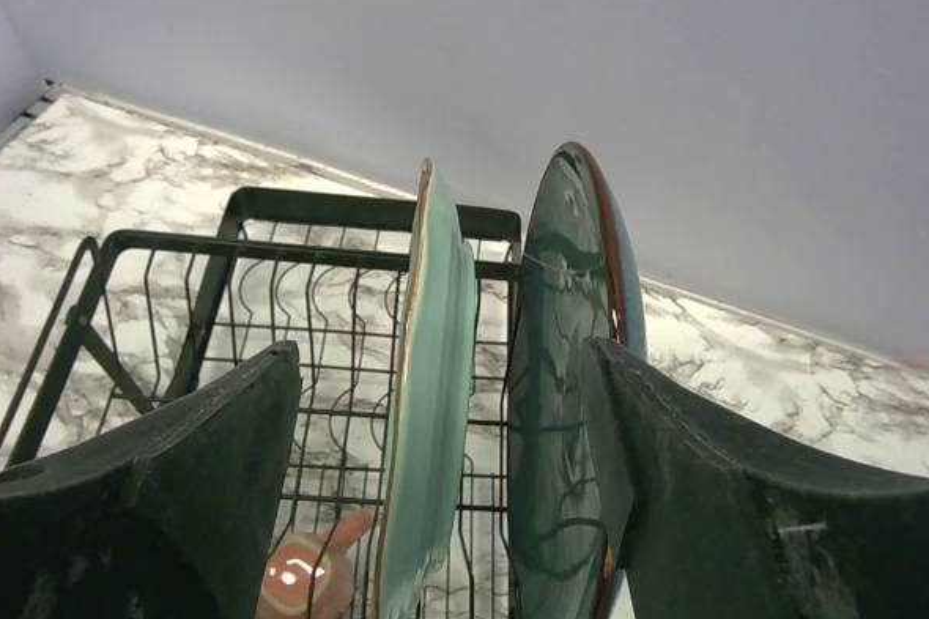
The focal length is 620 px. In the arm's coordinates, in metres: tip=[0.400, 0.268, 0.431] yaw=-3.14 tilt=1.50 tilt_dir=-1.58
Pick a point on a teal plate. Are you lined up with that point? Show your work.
Teal plate: at (429, 402)
Where the gripper would land if lowered vertically: (433, 419)
Offset right in the picture ≈ -0.002 m
Offset up in the picture ≈ 0.005 m
Picture right, in the arm's axes = (cos(yaw), sin(yaw)) = (cos(-3.14), sin(-3.14)) = (-1.000, -0.002)
Picture up, in the arm's axes = (-sin(yaw), cos(yaw)) = (0.002, -1.000)
Move = offset right * picture right + offset up * picture up = -0.002 * (-1.000, -0.002) + 0.005 * (0.002, -1.000) = (0.002, -0.005) m
Target = tip + move = (0.400, 0.268) + (0.002, -0.005) = (0.402, 0.263) m
Distance to move = sqrt(0.002^2 + (-0.005)^2) = 0.005 m
Lined up (within 0.02 m)? 0.005 < 0.02, so yes
